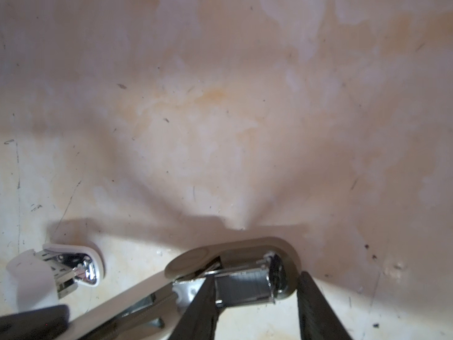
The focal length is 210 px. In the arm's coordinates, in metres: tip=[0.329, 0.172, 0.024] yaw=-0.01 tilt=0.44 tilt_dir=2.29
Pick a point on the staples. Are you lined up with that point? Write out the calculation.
Staples: pixel (243, 285)
Going straight down, the gripper lands at: (253, 287)
Error right in the image: about -0.004 m
Error up in the image: about 0.002 m
Image right, in the arm's axes = (cos(yaw), sin(yaw)) = (cos(-0.01), sin(-0.01)) = (1.000, -0.010)
Image up, in the arm's axes = (-sin(yaw), cos(yaw)) = (0.010, 1.000)
Move = error right * image right + error up * image up = -0.004 * (1.000, -0.010) + 0.002 * (0.010, 1.000) = (-0.004, 0.002) m
Goal = tip + move = (0.329, 0.172) + (-0.004, 0.002) = (0.325, 0.174) m
Length of the move = sqrt((-0.004)^2 + 0.002^2) = 0.004 m
Lined up (within 0.02 m)? 0.004 < 0.02, so yes
